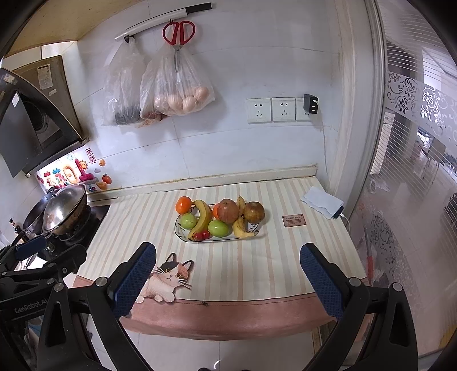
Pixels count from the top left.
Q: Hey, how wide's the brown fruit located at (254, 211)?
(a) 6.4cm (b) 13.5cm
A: (a) 6.4cm
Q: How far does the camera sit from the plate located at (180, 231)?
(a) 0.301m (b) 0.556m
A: (b) 0.556m
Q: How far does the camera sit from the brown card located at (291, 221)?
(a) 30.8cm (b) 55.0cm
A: (b) 55.0cm
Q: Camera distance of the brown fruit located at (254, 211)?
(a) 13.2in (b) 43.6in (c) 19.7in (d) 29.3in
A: (c) 19.7in
